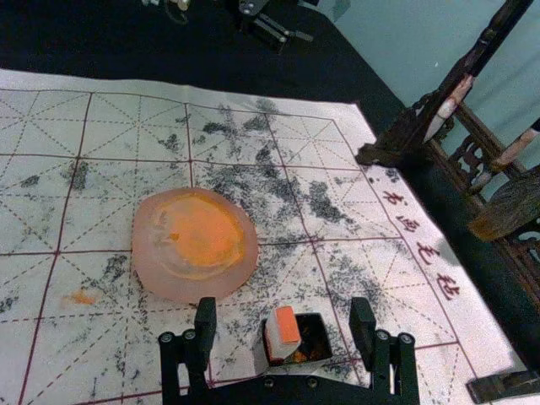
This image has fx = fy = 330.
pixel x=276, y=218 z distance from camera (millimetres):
307
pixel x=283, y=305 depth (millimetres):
250
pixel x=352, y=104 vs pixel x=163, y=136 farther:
pixel x=352, y=104
